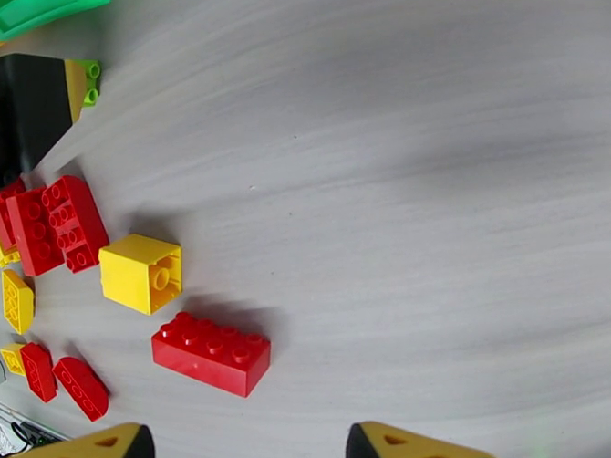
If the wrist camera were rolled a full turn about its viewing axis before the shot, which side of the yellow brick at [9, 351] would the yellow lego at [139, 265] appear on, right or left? Right
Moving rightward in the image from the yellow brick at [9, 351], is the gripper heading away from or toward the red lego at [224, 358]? Toward
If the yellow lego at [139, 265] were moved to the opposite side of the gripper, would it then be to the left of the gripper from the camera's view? No
